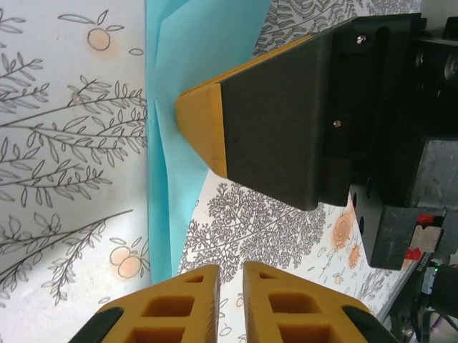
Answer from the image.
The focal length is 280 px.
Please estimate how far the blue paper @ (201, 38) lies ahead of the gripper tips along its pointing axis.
7.6 centimetres.

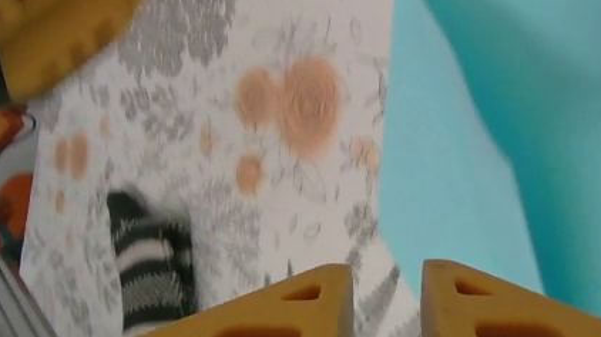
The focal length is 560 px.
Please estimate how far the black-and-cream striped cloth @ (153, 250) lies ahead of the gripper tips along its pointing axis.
17.3 centimetres.

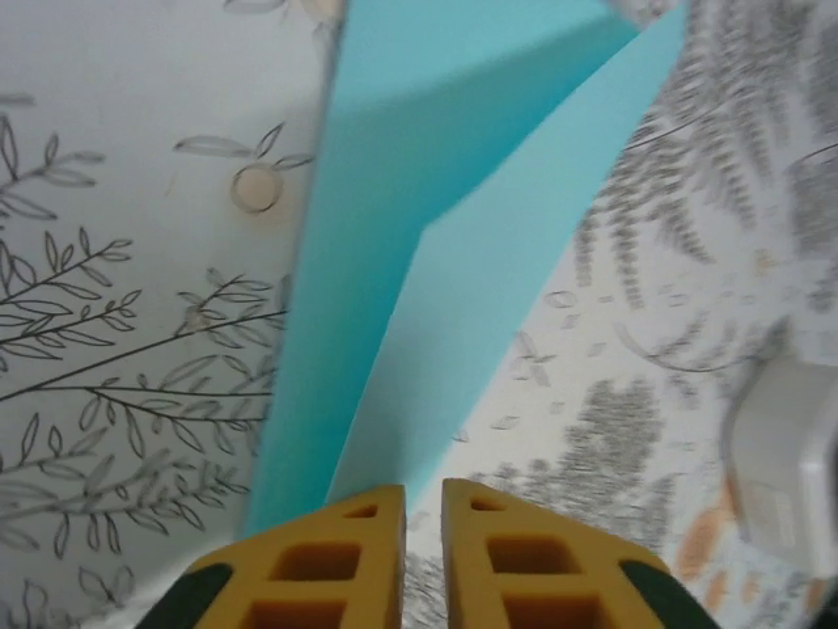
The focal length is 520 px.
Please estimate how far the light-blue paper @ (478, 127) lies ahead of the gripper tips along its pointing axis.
4.6 centimetres.

